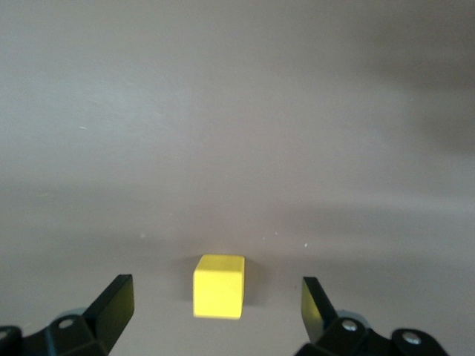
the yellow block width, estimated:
0.053 m
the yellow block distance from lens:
0.289 m
